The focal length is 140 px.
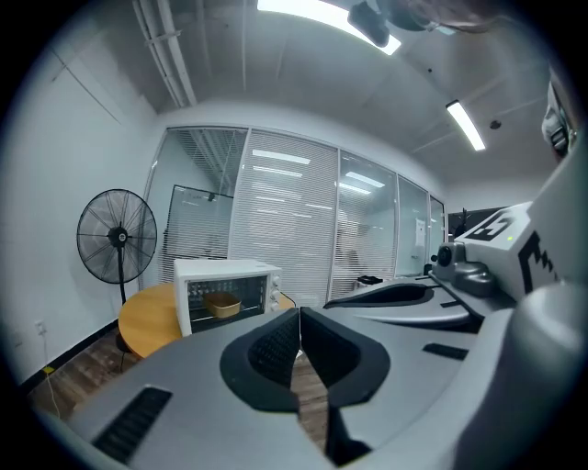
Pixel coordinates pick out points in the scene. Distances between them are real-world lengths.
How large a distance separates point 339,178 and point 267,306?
1529 millimetres

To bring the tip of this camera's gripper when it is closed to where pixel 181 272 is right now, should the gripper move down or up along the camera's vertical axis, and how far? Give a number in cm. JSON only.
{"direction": "down", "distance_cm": 5.5}

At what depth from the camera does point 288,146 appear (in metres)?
1.392

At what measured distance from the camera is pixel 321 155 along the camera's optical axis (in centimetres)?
148.9

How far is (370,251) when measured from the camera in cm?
163.0

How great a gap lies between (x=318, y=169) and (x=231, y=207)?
102.9 cm

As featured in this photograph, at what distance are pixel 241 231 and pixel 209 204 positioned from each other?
434 mm

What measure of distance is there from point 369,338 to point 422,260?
287.9 centimetres

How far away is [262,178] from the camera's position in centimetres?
131.9

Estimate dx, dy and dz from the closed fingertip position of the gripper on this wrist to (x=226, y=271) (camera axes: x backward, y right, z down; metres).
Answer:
(-0.345, -0.259, 0.071)

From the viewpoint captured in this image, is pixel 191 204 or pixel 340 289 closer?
pixel 191 204

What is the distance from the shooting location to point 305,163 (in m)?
1.437

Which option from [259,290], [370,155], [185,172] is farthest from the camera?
[370,155]

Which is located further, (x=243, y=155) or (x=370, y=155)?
(x=370, y=155)

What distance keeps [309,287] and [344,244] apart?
63.0 centimetres

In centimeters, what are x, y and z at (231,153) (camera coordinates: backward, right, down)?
(-125.4, -69.5, -87.8)

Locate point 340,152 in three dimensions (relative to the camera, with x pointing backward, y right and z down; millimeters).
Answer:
(-1552, 549, -1063)

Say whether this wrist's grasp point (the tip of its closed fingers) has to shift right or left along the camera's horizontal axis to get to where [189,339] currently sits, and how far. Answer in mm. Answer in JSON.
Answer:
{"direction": "left", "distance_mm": 68}

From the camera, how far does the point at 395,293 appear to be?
0.356ft

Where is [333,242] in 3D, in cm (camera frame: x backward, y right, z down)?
(-149.6, 39.8, 6.9)

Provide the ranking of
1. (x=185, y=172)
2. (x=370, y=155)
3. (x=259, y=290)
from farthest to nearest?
(x=370, y=155)
(x=185, y=172)
(x=259, y=290)

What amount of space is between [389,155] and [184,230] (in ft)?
9.630

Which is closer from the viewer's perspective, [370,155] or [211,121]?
[211,121]

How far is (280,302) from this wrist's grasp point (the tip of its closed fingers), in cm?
82.1

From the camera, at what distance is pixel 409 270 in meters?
1.817

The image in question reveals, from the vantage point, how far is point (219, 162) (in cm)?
122.6

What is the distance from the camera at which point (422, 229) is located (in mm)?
1939
